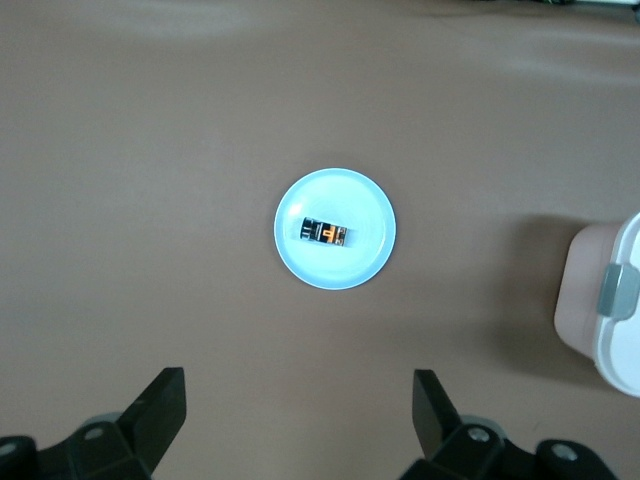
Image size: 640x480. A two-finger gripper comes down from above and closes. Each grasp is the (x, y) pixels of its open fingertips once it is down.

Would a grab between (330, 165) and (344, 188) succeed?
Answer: No

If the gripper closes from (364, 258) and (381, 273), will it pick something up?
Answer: Yes

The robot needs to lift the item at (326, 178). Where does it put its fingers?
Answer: [[330, 163], [332, 190]]

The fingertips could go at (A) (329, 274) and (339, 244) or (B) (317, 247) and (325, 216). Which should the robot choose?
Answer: B

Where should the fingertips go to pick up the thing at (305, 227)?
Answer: [[319, 247], [327, 216]]

